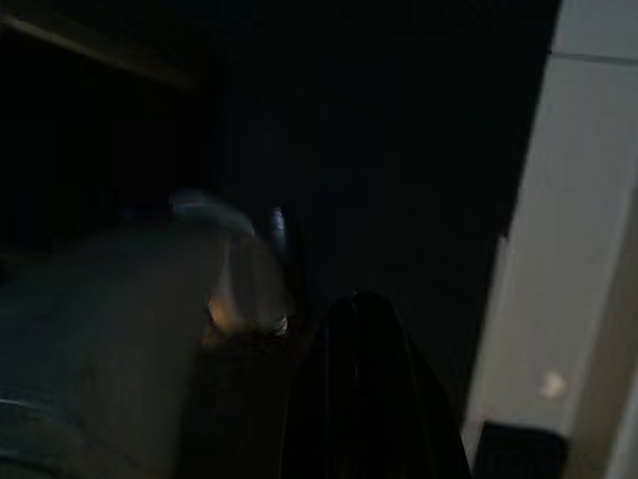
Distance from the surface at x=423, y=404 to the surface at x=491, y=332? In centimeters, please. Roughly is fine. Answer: 63 cm
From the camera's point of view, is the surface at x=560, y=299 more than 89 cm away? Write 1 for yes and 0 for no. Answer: 0
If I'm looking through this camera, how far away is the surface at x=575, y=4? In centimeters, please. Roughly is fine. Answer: 58 cm
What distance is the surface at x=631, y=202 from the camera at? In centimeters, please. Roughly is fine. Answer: 59 cm
